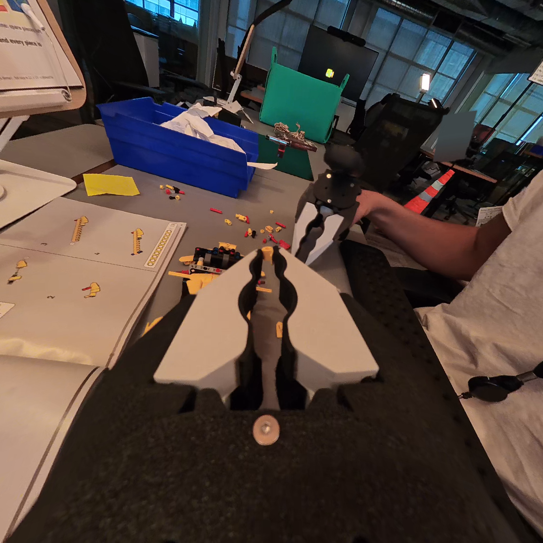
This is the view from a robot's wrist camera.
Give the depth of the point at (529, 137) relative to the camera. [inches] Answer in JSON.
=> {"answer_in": 181.2}
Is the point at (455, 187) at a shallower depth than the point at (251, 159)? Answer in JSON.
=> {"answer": false}
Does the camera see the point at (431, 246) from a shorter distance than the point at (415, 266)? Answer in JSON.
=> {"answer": true}
